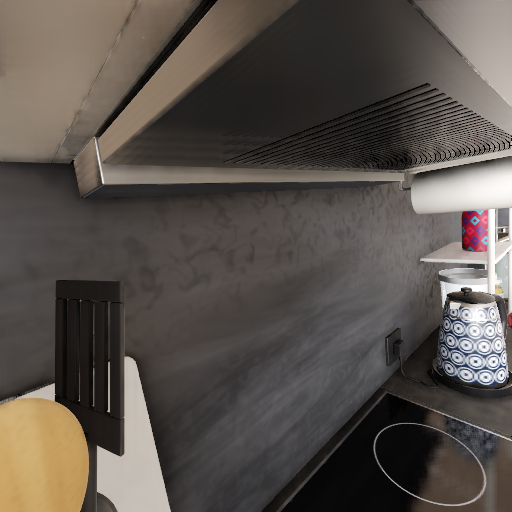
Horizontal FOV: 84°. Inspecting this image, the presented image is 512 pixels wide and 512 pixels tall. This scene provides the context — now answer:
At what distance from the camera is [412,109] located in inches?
6.79

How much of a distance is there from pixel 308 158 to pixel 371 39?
0.200 metres

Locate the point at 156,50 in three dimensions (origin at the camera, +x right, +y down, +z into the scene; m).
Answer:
(-0.042, -0.088, 0.120)

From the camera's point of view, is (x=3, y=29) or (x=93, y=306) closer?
(x=3, y=29)

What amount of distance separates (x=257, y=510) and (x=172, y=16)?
63.4 cm

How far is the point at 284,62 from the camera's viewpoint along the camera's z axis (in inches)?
3.99

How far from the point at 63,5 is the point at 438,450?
2.528 feet

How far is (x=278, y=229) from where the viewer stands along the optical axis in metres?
0.487

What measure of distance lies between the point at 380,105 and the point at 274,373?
44.2cm

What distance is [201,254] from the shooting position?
389 millimetres

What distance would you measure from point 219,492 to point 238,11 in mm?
544

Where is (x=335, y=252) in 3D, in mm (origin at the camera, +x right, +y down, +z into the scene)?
(170, -7, 605)

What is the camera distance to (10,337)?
25.9 centimetres

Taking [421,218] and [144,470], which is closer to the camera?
[144,470]

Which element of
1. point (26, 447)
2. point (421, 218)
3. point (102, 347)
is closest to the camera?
point (26, 447)

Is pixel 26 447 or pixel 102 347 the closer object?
pixel 26 447

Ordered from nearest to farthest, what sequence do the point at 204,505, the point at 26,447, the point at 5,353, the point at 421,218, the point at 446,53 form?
the point at 26,447, the point at 446,53, the point at 5,353, the point at 204,505, the point at 421,218

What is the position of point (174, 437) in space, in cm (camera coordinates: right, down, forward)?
(-10.7, 23.8, 37.0)

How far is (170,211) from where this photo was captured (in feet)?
1.172

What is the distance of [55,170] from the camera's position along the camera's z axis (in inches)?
10.94

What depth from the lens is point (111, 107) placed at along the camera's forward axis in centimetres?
16.9

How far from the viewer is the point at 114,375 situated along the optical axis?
6.14 inches

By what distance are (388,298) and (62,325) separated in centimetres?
78.0
